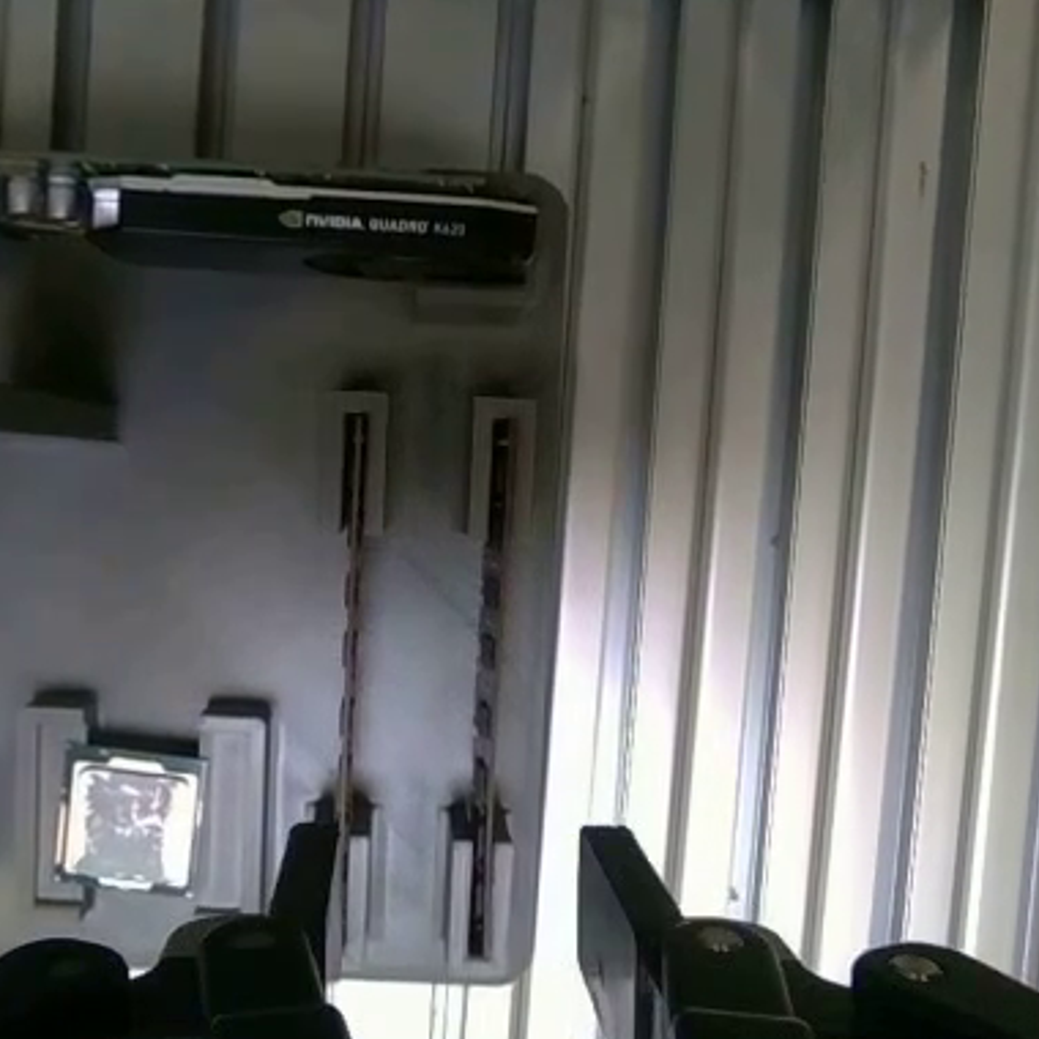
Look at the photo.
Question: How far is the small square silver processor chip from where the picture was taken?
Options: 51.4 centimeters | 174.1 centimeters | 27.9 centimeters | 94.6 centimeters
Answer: 27.9 centimeters

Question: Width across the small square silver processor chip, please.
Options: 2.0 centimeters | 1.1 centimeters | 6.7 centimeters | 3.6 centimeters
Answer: 3.6 centimeters

